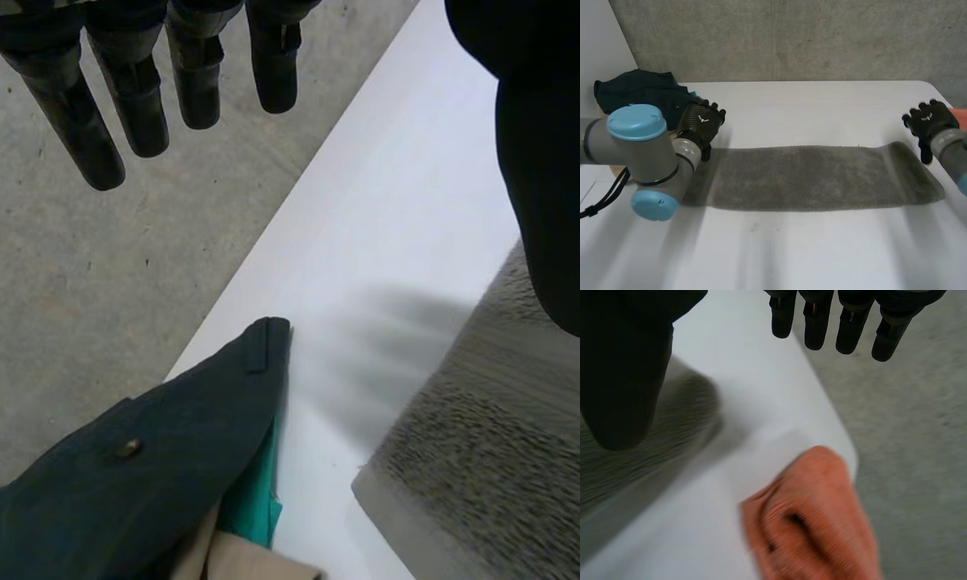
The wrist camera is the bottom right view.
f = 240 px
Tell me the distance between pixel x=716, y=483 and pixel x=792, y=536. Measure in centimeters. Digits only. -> 8.3
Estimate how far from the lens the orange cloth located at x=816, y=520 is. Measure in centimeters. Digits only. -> 20.1
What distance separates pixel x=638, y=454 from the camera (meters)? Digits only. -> 0.177
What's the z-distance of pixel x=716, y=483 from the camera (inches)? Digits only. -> 8.8
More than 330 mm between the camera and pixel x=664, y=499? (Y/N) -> N
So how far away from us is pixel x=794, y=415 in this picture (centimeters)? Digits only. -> 41.2
